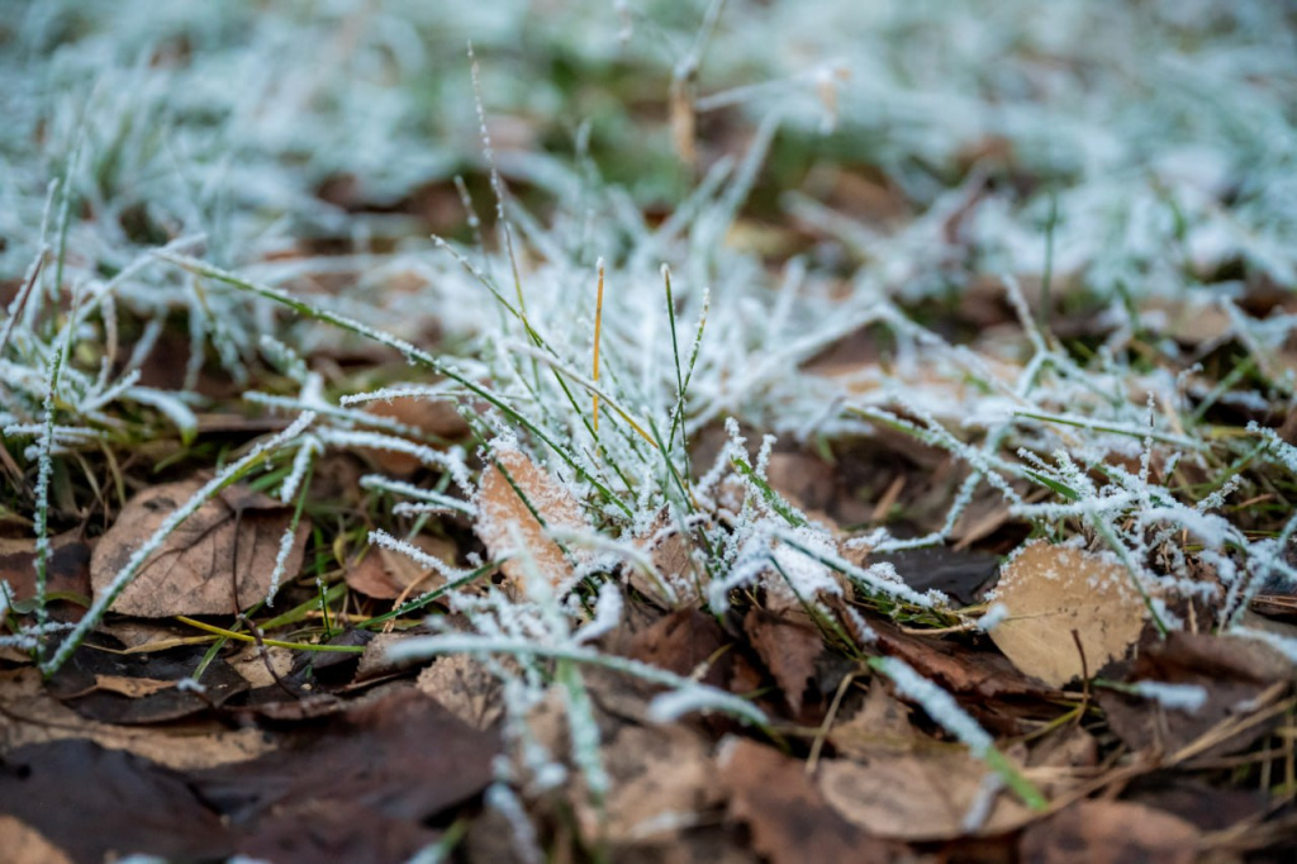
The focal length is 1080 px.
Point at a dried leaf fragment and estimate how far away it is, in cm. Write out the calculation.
Pixel: (916, 794)
Opposite edges: (820, 784), (1030, 812)
Size in pixels = sqrt((1030 - 820)**2 + (812 - 784)**2) = 212 px
True size ~ 3.6 cm
Distance = focal length * true size / size in pixels = 1080 * 3.6 / 212 = 18.3 cm
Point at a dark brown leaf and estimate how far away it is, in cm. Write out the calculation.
Pixel: (364, 765)
Opposite edges: (200, 789), (498, 743)
Size in pixels = sqrt((498 - 200)**2 + (789 - 743)**2) = 302 px
True size ~ 5.4 cm
Distance = focal length * true size / size in pixels = 1080 * 5.4 / 302 = 19.3 cm
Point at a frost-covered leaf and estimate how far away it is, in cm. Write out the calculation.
Pixel: (196, 551)
Opposite edges: (90, 570), (310, 531)
Size in pixels = sqrt((310 - 90)**2 + (570 - 531)**2) = 223 px
True size ~ 5.3 cm
Distance = focal length * true size / size in pixels = 1080 * 5.3 / 223 = 25.7 cm
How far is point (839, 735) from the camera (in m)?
0.20
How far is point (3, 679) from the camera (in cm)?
21.0
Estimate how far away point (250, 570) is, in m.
0.25
